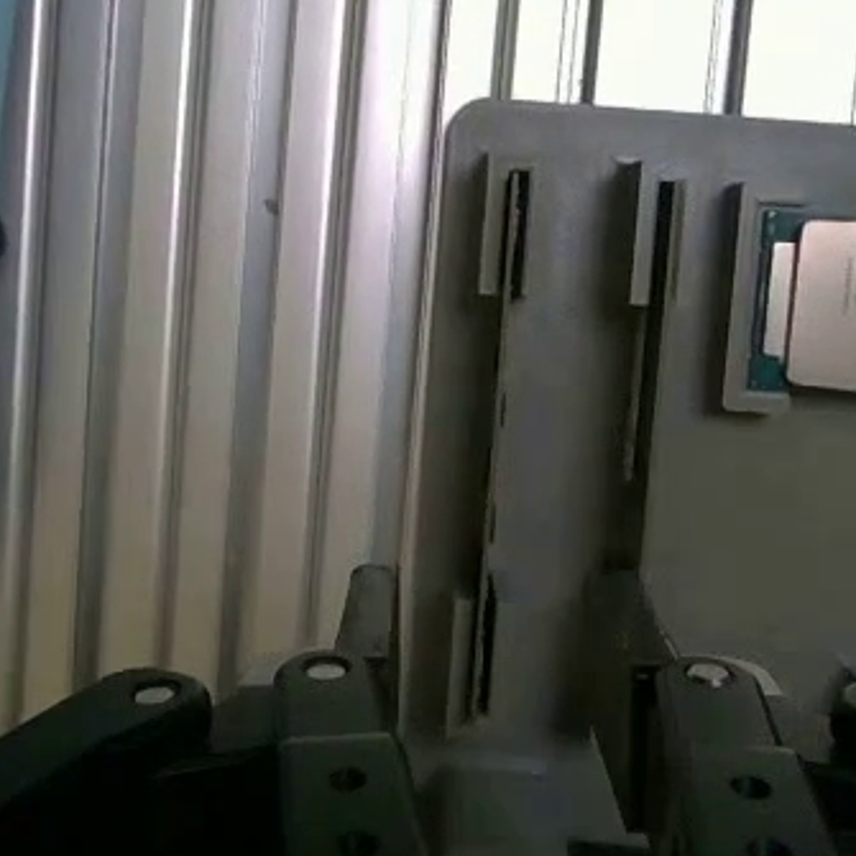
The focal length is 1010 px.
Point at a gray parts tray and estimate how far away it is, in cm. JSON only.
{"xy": [813, 535], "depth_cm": 26.7}
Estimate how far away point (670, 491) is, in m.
0.27
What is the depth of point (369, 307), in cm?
27.1
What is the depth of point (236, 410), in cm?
27.4
